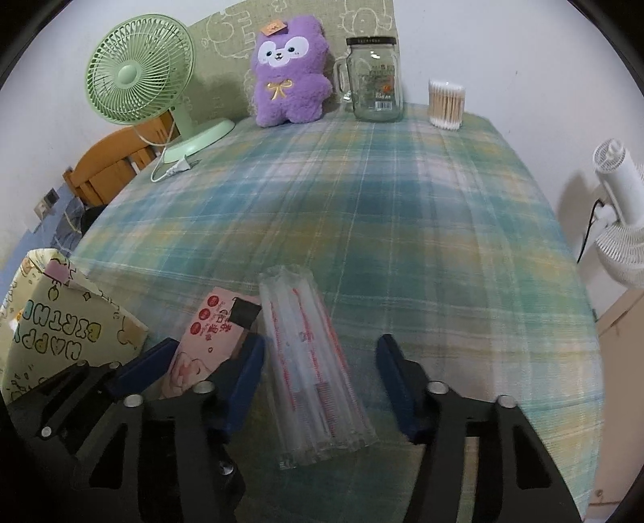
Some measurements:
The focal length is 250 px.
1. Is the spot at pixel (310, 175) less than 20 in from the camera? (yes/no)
Yes.
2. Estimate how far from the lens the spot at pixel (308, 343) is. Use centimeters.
12.7
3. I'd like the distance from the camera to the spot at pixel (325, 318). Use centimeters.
13.7
